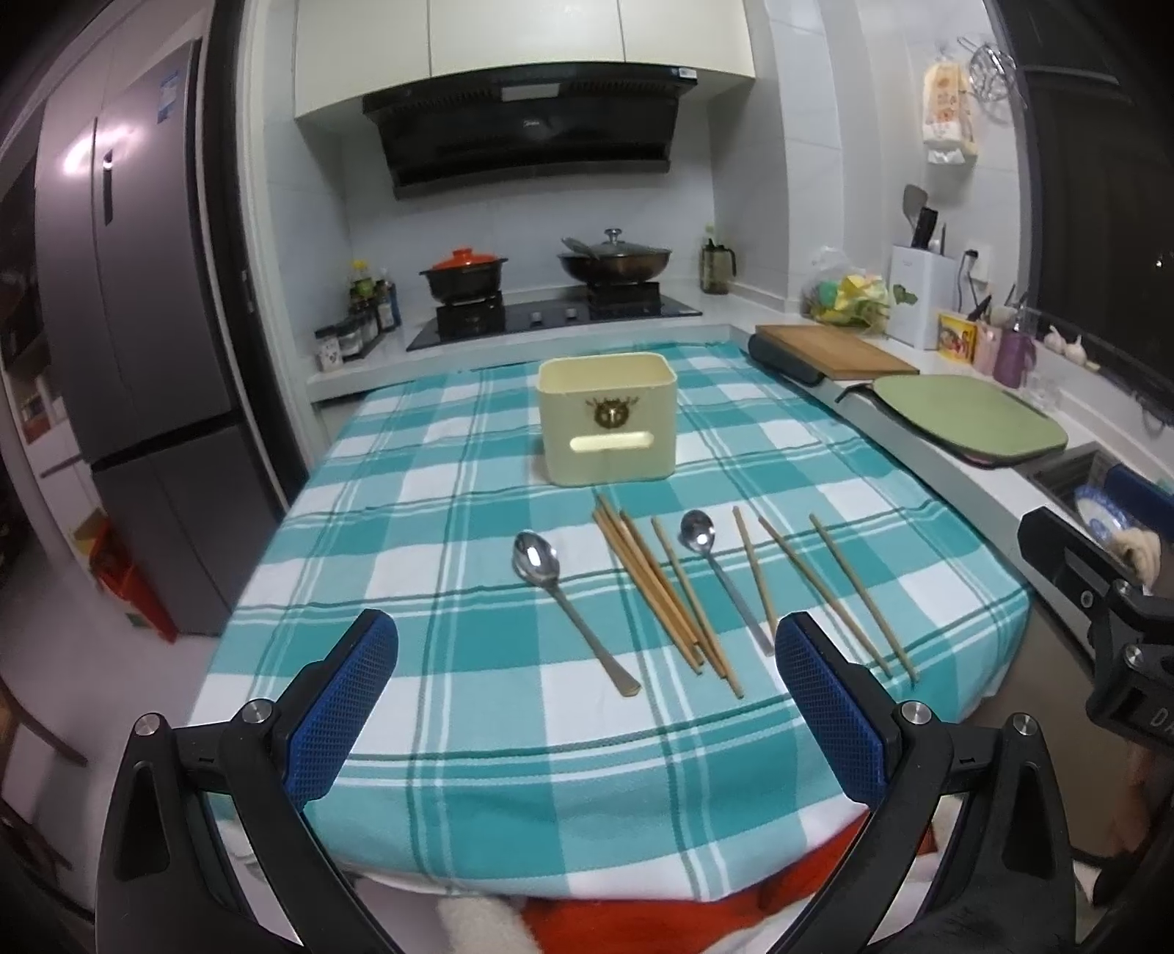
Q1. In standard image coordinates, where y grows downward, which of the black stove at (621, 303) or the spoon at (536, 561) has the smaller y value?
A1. The black stove.

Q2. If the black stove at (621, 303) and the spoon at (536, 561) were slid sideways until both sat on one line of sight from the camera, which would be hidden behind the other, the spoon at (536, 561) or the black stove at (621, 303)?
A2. The black stove.

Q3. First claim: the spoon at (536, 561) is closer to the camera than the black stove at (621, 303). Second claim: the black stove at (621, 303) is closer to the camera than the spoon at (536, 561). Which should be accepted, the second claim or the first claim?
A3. The first claim.

